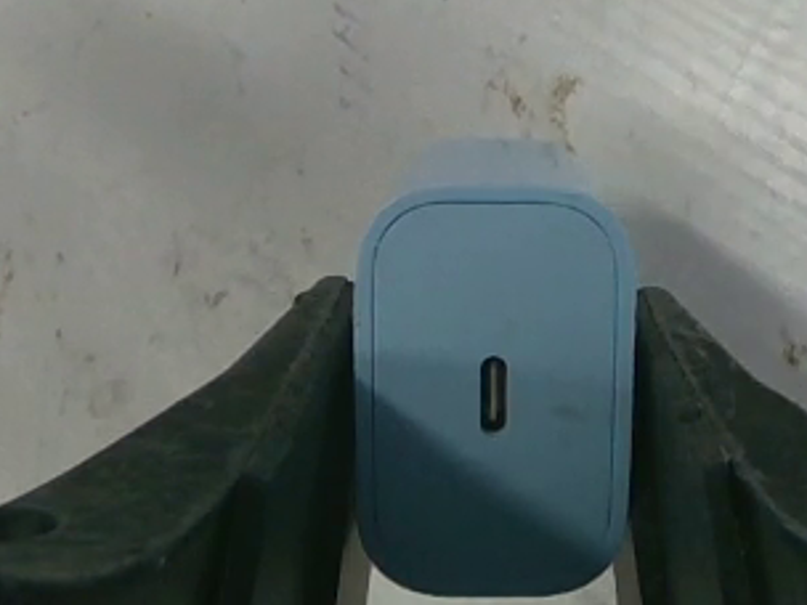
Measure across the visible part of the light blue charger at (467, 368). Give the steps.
Physical size ≈ 2.7 cm
Edges: (357, 368), (633, 368)
Size in pixels = 633 - 357 = 276 px
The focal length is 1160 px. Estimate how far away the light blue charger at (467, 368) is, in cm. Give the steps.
Distance = focal length · physical size / size in pixels = 1160 · 2.7 / 276 = 11.3 cm
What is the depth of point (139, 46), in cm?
23.8
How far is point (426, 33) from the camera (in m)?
0.205
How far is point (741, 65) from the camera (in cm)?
17.7
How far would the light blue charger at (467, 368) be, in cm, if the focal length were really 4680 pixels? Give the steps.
Distance = focal length · physical size / size in pixels = 4680 · 2.7 / 276 = 45.8 cm
